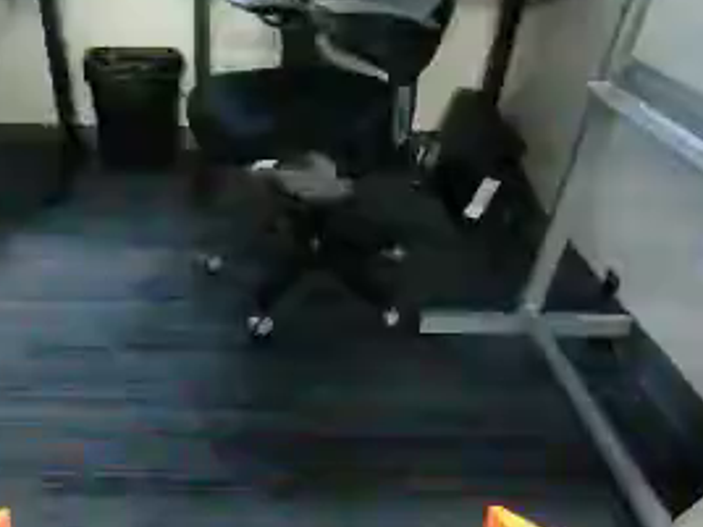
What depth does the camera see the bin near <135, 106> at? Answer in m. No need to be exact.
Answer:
about 2.45 metres
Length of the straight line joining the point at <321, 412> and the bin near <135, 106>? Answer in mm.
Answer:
about 1580 millimetres
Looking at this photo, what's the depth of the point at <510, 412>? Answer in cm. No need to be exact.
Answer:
about 153 centimetres
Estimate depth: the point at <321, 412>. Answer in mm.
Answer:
about 1441 millimetres
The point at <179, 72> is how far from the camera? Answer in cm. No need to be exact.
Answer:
about 255 centimetres
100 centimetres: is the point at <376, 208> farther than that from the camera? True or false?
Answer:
true
